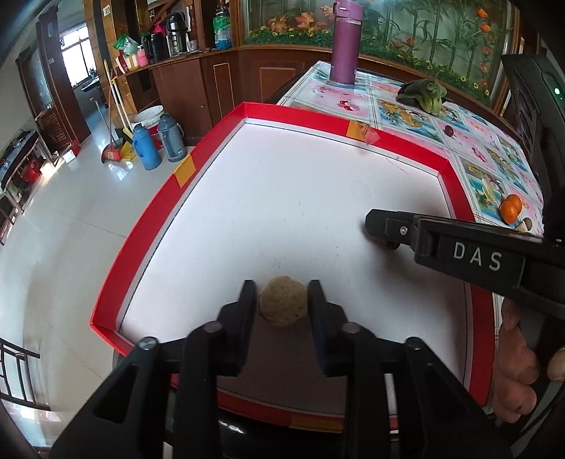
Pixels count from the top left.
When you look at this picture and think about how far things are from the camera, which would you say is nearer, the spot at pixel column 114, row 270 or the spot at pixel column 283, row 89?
The spot at pixel column 114, row 270
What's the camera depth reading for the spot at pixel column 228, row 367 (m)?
0.062 m
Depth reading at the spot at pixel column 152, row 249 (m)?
0.137 m
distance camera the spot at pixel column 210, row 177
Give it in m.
0.183 m
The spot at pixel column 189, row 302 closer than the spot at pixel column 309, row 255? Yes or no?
Yes
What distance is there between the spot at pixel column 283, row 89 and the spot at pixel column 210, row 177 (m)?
0.277 m
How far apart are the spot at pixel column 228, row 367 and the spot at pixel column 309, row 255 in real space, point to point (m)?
0.096 m
